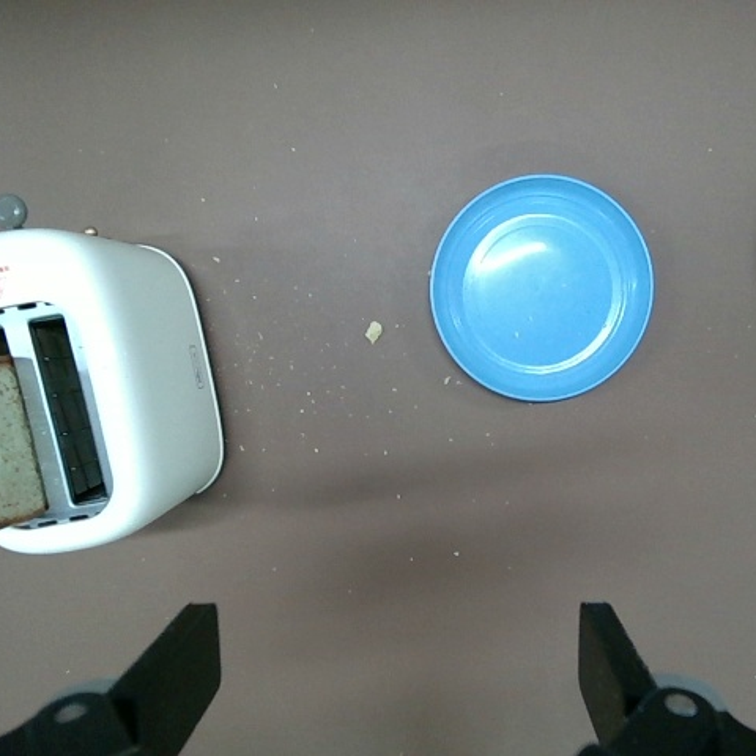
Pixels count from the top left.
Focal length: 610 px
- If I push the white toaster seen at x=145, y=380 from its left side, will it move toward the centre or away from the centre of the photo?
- toward the centre
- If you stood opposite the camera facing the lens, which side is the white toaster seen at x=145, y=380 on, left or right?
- right
